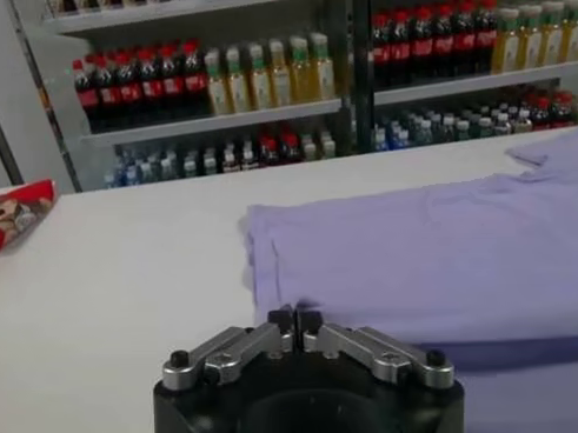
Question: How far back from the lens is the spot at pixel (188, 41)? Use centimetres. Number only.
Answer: 128.5

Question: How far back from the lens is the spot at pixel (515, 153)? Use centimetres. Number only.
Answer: 50.9

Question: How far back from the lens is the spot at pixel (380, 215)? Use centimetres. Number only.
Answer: 41.0

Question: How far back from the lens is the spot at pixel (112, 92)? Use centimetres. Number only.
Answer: 123.0

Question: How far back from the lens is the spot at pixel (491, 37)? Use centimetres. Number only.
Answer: 129.7

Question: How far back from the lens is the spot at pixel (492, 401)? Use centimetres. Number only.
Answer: 21.4

